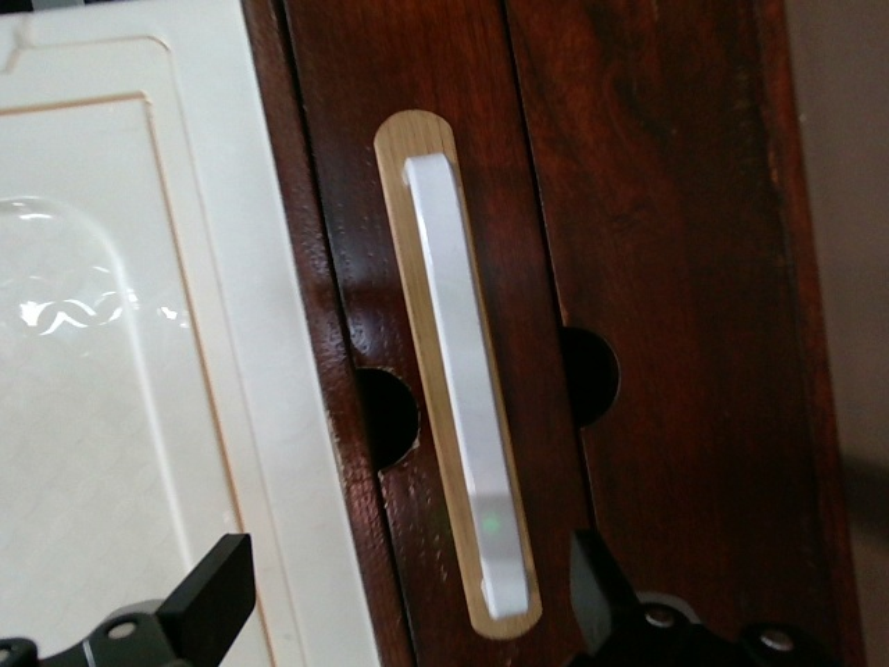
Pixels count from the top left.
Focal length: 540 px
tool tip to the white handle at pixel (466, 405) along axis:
0.019 meters
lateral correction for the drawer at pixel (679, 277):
Right
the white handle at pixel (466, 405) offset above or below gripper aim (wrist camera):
0.028 meters up
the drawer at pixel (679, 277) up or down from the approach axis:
Up
